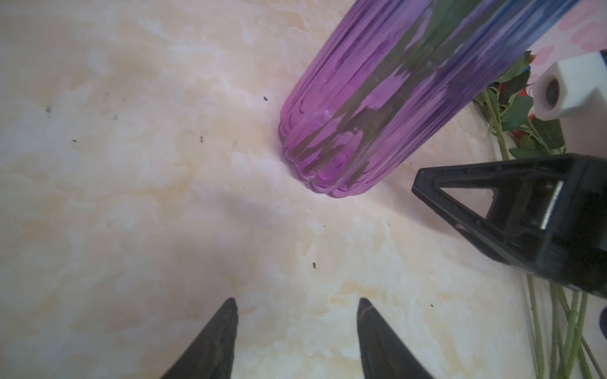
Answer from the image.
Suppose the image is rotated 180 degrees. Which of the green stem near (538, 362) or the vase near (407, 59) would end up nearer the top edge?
the green stem
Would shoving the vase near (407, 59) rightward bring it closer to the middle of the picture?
no
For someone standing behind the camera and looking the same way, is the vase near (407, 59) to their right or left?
right
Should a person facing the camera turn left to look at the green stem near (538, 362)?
yes
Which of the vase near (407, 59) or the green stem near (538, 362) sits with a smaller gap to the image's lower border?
the green stem
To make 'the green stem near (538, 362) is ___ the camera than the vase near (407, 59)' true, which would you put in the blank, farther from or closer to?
farther from
